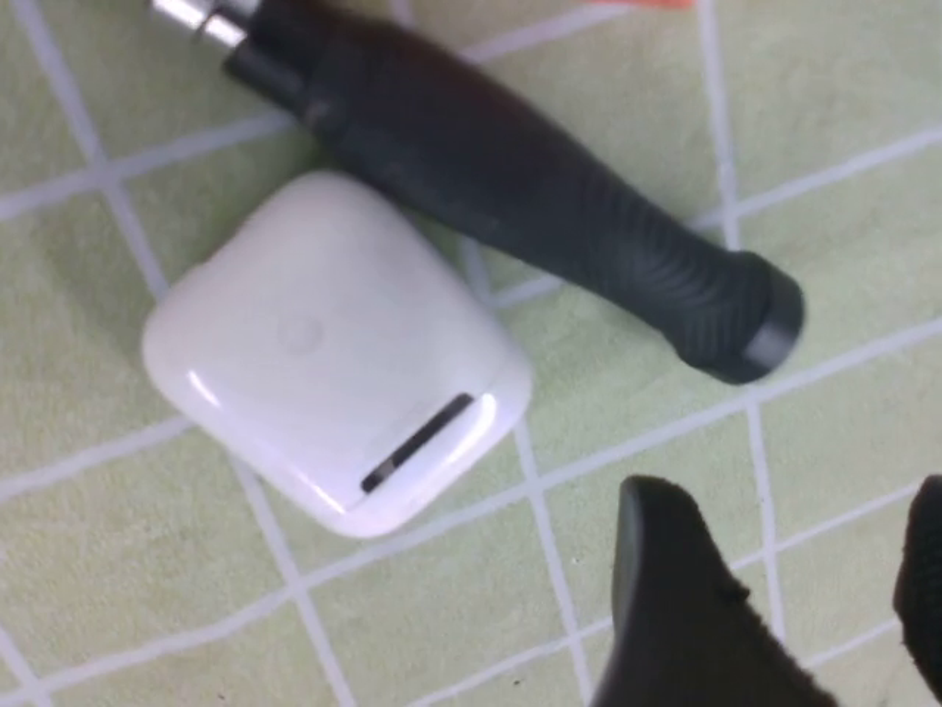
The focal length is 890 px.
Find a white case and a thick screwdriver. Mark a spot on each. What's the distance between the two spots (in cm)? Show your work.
White case: pixel (339, 346), depth ≈ 13.0 cm
Thick screwdriver: pixel (515, 183), depth ≈ 13.4 cm
Offset in the image plane ≈ 3.6 cm
Depth offset = 13.4 - 13.0 = 0.4 cm
Straight-line distance = √(offset in the image plane² + depth offset²) = √(3.6² + 0.4²) = 3.6 cm
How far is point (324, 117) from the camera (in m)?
0.127
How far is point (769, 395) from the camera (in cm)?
17.7
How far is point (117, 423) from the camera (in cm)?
14.1
